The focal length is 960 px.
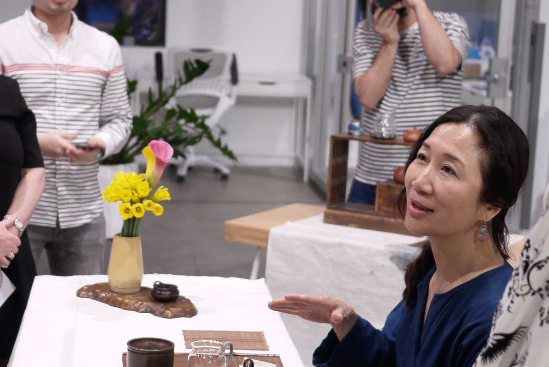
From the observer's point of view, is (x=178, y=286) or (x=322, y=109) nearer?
(x=178, y=286)

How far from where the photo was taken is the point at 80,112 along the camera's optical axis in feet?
9.25

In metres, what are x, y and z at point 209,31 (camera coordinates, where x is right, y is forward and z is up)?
(-0.60, 8.76, 1.39)

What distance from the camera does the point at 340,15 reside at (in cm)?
697

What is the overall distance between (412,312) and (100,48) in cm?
154

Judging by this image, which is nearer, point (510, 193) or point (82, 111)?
point (510, 193)

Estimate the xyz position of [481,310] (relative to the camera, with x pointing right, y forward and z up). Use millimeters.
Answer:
(314, 1487, -193)

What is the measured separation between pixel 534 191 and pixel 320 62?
12.2 ft

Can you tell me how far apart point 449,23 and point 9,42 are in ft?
4.69

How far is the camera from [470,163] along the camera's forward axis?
61.7 inches

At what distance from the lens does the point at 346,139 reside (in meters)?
3.08

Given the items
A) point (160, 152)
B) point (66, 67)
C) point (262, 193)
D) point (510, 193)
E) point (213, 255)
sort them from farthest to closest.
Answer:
point (262, 193) → point (213, 255) → point (66, 67) → point (160, 152) → point (510, 193)

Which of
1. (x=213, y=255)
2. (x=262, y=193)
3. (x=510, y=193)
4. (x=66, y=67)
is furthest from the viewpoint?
(x=262, y=193)

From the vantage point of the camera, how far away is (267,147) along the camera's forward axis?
8.89m

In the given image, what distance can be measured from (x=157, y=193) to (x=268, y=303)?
38 cm

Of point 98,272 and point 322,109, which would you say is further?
point 322,109

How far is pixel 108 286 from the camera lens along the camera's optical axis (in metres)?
2.24

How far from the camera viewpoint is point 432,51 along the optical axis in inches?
120

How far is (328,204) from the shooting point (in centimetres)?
322

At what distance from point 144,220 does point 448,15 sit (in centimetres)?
388

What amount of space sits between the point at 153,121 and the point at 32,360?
9.89 feet

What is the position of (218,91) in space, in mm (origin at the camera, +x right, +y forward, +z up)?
(-468, 7972, 763)

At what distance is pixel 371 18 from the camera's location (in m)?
3.22
